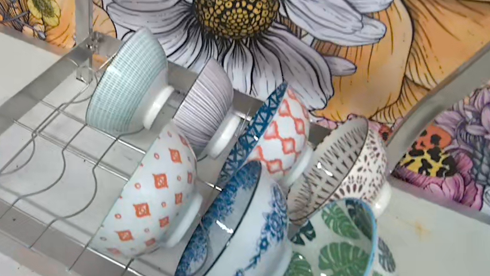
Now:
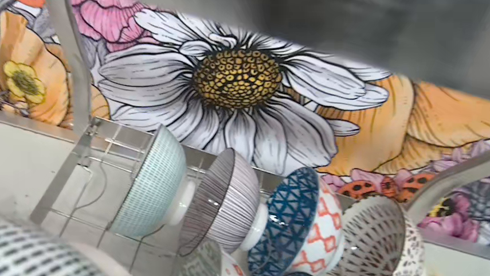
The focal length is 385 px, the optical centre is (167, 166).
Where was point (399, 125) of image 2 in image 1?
[397, 65]
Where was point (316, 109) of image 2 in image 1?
[313, 43]
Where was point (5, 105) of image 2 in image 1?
[25, 27]
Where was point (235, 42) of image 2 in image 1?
out of view
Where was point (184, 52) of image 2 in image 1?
out of view
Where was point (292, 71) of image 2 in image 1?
out of view
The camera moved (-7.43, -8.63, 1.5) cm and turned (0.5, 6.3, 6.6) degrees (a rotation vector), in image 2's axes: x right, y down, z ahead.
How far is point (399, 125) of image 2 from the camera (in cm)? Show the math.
Match in image 1: (397, 65)
Lens distortion: small, but non-square pixels can throw off triangulation
Depth by eye ≈ 46.0 cm
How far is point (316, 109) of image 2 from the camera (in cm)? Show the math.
Match in image 1: (313, 43)
Lens distortion: small, but non-square pixels can throw off triangulation
Depth by eye ≈ 46.9 cm
